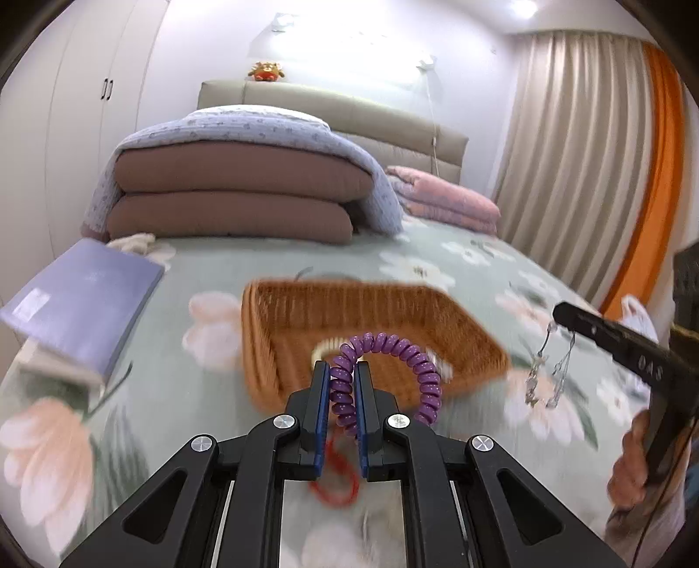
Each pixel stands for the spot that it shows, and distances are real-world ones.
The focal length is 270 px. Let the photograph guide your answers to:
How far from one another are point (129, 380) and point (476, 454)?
0.308m

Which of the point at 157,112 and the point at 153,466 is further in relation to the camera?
the point at 157,112

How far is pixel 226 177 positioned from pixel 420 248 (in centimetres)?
58.0

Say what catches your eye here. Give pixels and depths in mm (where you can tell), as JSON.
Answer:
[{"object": "brown wicker basket", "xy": [297, 315], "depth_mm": 334}, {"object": "purple spiral coil bracelet", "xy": [396, 345]}, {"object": "lavender folder", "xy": [83, 302]}]

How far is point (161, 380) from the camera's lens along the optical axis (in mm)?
226

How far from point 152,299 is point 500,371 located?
1.554 feet

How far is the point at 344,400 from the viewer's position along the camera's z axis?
113mm

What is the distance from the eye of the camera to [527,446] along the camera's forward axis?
23.6 centimetres

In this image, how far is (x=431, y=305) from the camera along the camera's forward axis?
1.307ft

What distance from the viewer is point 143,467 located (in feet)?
0.472

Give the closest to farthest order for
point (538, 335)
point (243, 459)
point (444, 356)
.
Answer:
point (243, 459) → point (444, 356) → point (538, 335)

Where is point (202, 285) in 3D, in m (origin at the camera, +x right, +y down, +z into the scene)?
(-0.229, -0.022, 0.391)

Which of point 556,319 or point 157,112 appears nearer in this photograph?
point 556,319

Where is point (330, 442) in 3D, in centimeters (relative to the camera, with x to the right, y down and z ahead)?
(-1.3, 12.8, 21.6)

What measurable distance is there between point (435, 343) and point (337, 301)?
15.5 cm

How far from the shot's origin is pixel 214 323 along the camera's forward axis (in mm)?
324

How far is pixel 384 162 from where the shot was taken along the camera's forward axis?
159.9cm

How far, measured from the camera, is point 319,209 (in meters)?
0.620
